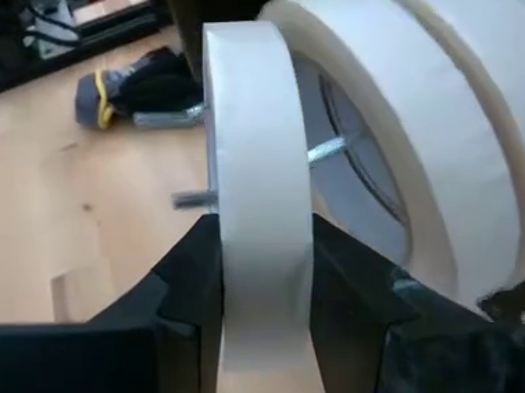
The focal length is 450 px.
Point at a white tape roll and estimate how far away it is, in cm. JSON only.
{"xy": [260, 178], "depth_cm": 8.8}
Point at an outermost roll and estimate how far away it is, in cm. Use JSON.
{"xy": [495, 36], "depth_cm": 10.0}
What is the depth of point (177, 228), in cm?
34.4
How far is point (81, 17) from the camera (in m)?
0.694
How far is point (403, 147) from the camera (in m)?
0.101
